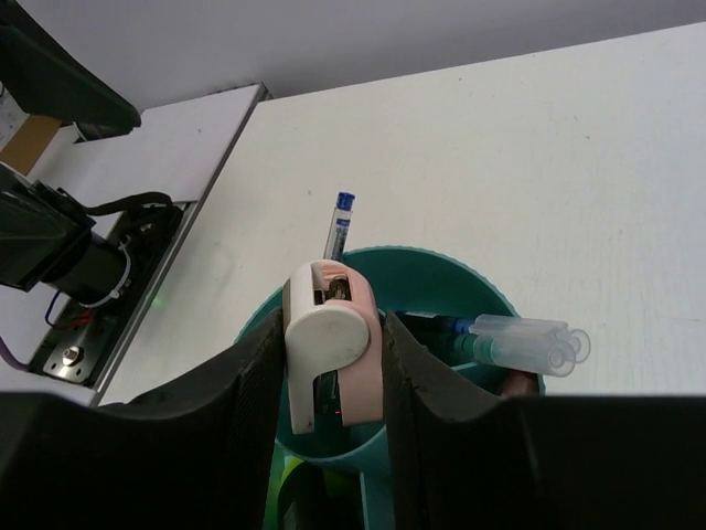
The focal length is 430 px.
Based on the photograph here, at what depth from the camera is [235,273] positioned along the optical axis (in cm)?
39.2

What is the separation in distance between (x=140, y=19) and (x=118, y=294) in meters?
0.350

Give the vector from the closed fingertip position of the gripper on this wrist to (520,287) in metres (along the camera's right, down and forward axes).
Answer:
(0.115, -0.006, 0.132)

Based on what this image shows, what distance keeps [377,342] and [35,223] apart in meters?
0.173

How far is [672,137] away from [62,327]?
0.558m

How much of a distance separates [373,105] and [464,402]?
420mm

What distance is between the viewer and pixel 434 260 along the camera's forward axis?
20.9 cm

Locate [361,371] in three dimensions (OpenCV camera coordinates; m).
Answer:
(0.003, 0.032, 0.139)

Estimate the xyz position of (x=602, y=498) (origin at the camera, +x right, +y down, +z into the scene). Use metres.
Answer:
(0.017, 0.015, 0.029)

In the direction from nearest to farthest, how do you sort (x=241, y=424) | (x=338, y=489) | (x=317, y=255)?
(x=241, y=424) → (x=338, y=489) → (x=317, y=255)

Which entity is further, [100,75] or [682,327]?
[100,75]

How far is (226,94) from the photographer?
22.60 inches

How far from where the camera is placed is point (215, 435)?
0.070 metres

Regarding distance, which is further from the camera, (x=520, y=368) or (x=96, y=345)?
(x=96, y=345)

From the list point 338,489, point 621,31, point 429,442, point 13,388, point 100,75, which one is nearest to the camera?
point 429,442

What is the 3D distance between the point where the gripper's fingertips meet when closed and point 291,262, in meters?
0.229

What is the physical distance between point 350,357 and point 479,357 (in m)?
0.056

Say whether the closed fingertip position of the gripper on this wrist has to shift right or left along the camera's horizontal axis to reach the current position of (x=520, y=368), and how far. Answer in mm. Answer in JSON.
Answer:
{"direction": "right", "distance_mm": 62}

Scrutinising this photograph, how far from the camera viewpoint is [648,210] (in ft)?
0.906

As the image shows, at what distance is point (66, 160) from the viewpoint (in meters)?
0.678

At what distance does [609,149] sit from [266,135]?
13.67 inches

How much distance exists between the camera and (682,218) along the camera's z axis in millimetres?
265

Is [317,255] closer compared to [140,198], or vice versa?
[317,255]

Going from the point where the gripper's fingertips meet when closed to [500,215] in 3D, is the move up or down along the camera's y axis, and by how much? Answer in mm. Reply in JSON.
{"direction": "up", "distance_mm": 58}

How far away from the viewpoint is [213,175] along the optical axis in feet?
1.608

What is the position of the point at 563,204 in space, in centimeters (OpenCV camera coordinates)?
(14.7, -4.7, 30.2)

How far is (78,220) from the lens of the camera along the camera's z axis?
363 millimetres
